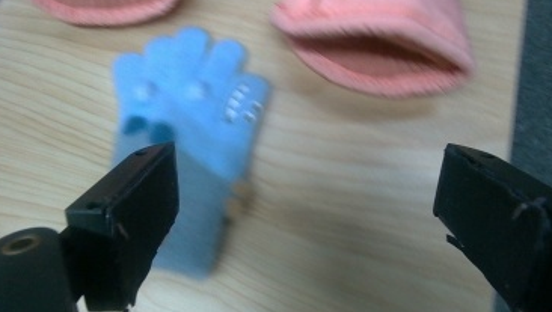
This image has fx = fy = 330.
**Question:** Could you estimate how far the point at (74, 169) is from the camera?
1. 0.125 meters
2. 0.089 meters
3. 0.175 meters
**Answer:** 3. 0.175 meters

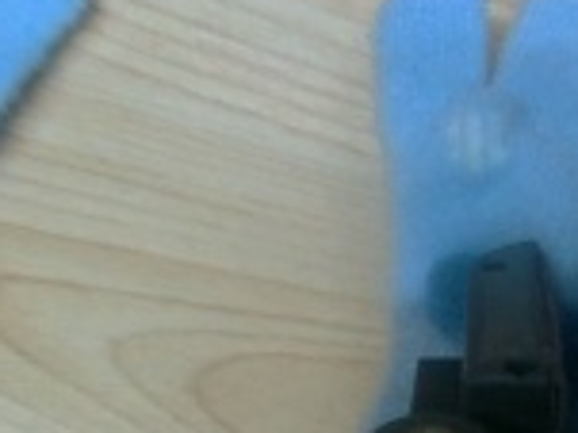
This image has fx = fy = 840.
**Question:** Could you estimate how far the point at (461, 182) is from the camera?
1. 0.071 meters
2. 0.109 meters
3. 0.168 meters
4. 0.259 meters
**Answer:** 2. 0.109 meters

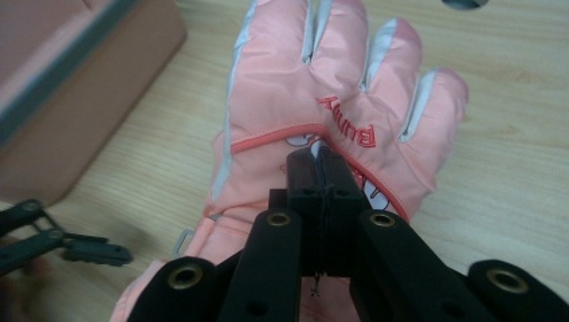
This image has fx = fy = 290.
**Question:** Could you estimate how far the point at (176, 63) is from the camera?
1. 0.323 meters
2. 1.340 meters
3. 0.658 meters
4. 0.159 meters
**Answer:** 1. 0.323 meters

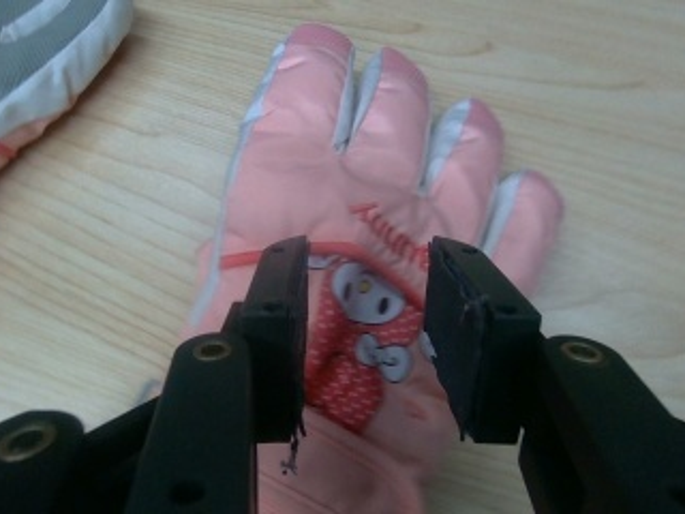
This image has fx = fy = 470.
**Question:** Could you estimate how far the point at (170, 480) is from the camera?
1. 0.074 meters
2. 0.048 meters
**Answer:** 2. 0.048 meters

